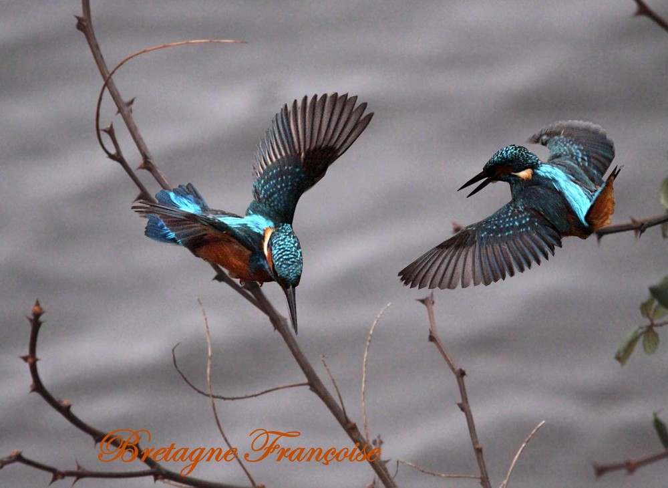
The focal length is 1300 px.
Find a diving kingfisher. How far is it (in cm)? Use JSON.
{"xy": [270, 201], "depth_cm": 97.9}
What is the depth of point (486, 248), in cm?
93.4
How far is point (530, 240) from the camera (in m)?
0.92
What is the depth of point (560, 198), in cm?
90.5
